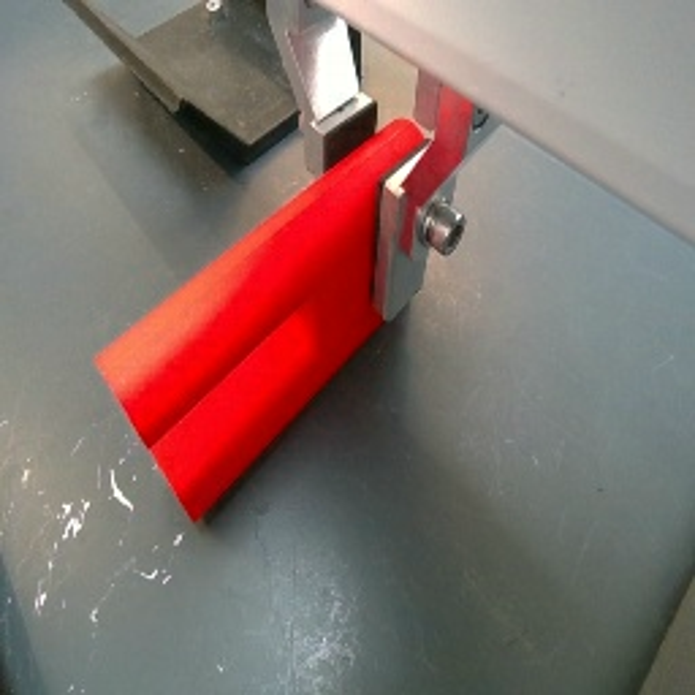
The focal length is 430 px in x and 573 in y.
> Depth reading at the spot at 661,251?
Roughly 17.2 cm.
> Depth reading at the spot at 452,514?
Roughly 13.0 cm.
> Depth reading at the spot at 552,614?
Roughly 11.6 cm.
